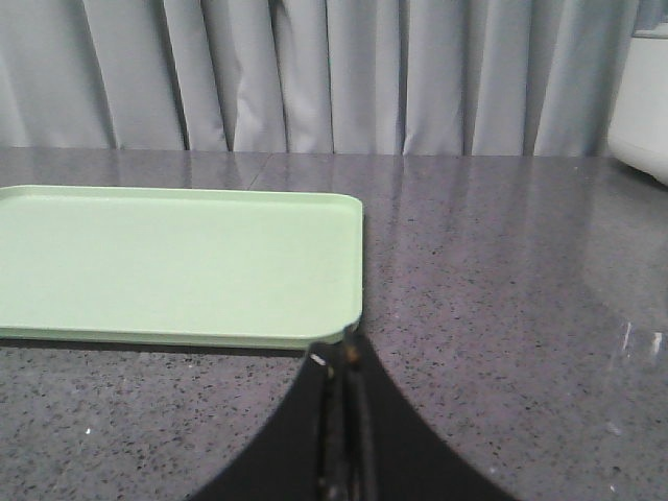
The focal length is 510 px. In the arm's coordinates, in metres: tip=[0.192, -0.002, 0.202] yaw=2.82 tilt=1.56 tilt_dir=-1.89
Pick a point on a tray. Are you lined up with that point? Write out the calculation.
Tray: pixel (123, 265)
Spot straight below the gripper: below the picture
Gap right in the picture ≈ -0.161 m
Gap up in the picture ≈ 0.251 m
Picture right, in the arm's axes = (cos(yaw), sin(yaw)) = (cos(2.82), sin(2.82)) = (-0.949, 0.316)
Picture up, in the arm's axes = (-sin(yaw), cos(yaw)) = (-0.316, -0.949)
Move = gap right · picture right + gap up · picture up = -0.161 · (-0.949, 0.316) + 0.251 · (-0.316, -0.949) = (0.073, -0.289) m
Target = tip + move = (0.192, -0.002) + (0.073, -0.289) = (0.265, -0.291) m
Distance to move = √(0.073² + (-0.289)²) = 0.298 m
Lined up (within 0.02 m)? 0.298 ≥ 0.02, so no
